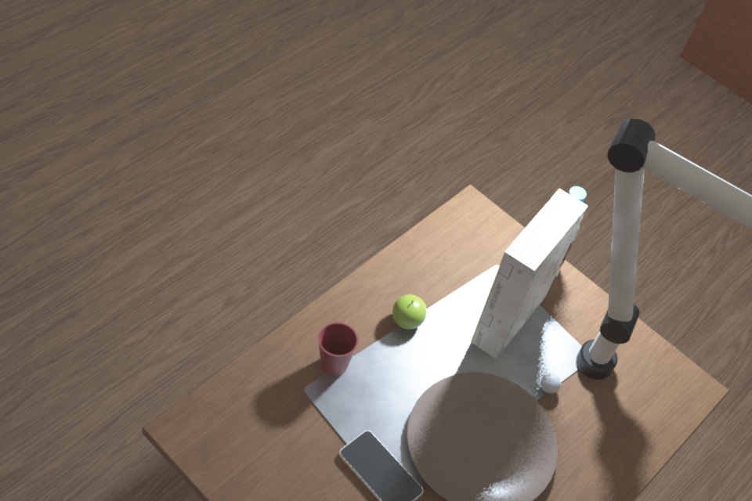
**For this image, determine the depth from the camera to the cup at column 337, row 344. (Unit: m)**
1.68

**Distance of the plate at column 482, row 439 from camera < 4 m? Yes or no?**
Yes

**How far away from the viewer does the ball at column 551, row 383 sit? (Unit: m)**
1.67

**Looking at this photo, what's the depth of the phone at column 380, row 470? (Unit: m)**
1.56

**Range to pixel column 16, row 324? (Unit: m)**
2.34

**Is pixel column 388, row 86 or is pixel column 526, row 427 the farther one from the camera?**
pixel column 388, row 86

